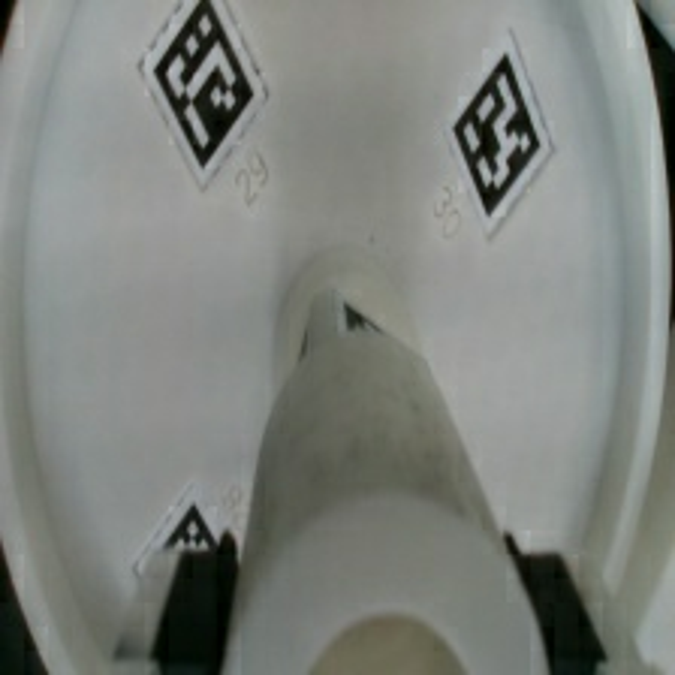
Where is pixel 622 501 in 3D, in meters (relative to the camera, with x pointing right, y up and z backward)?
(0.095, -0.032, -0.161)

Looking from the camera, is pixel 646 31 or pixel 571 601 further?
pixel 646 31

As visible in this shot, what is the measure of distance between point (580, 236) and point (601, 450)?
4.4 cm

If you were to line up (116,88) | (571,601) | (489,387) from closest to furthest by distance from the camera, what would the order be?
(571,601) < (116,88) < (489,387)

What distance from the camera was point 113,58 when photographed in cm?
13.4

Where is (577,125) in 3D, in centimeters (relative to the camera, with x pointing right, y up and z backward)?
(7.4, 3.7, -15.0)

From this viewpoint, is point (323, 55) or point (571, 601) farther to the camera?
point (323, 55)

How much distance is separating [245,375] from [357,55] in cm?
6.5

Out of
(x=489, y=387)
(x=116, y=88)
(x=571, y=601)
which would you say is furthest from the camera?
(x=489, y=387)

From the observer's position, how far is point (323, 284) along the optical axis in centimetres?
14.5

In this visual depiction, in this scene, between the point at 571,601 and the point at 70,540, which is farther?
the point at 70,540

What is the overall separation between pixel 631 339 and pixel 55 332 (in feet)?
0.594

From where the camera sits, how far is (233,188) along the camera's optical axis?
142 mm

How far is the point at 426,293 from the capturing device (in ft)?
0.503

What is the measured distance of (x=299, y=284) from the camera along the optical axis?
0.484ft

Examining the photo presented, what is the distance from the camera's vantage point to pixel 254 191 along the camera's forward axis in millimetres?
143

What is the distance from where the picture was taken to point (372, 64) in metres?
0.142

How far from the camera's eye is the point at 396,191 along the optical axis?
148mm

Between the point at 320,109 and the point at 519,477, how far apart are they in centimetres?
9.8

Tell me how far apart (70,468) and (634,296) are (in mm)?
181

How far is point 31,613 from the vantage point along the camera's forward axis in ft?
0.459

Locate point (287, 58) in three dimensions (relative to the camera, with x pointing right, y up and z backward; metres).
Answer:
(-0.016, 0.045, -0.139)

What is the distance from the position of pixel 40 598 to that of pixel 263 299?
0.081 m
